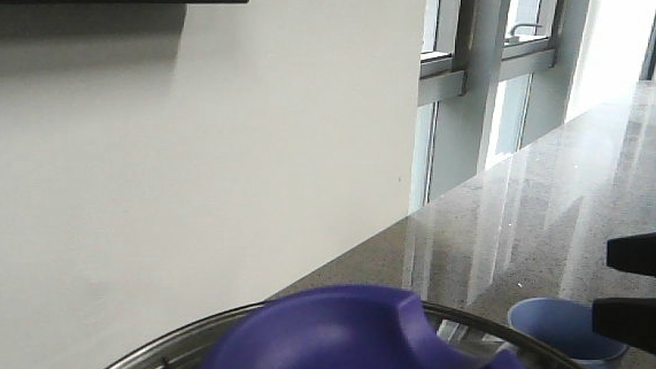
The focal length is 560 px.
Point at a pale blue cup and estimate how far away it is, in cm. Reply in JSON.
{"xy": [560, 322], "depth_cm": 44.9}
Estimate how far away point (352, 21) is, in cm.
61.2
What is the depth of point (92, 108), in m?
0.40
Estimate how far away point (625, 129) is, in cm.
139.3
